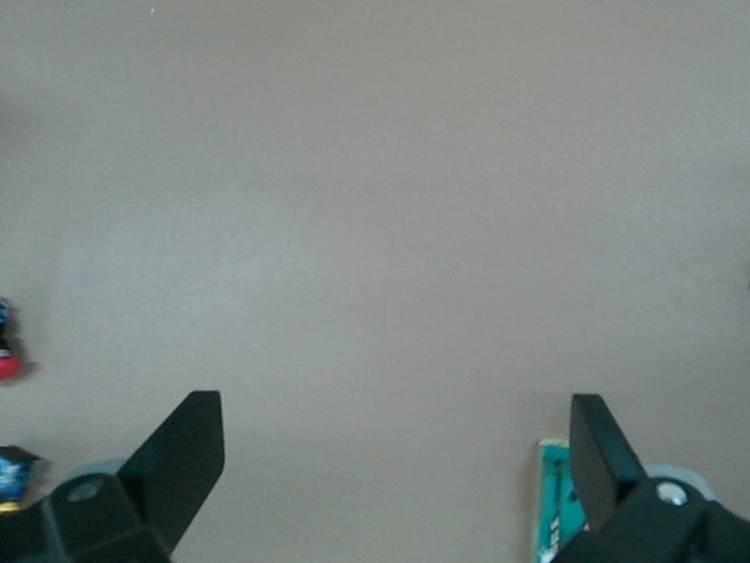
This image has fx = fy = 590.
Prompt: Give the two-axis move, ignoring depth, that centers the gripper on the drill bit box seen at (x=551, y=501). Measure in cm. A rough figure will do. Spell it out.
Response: Ten centimetres to the right; eighteen centimetres down.

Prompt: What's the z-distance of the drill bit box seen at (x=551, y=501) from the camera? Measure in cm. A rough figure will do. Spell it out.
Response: Forty-three centimetres.

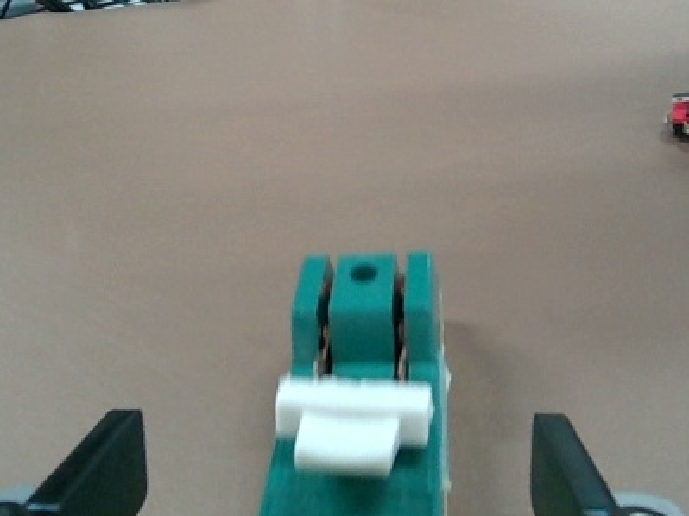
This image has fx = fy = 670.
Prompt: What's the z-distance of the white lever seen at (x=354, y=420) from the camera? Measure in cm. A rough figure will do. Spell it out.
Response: Sixteen centimetres.

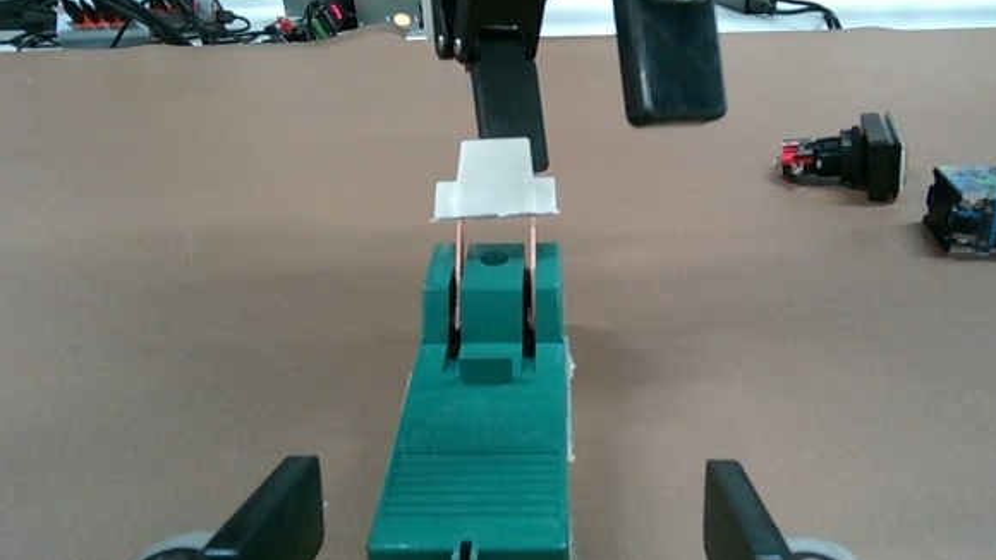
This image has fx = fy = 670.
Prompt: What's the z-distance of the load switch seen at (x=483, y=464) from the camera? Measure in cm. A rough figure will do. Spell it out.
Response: Sixteen centimetres.

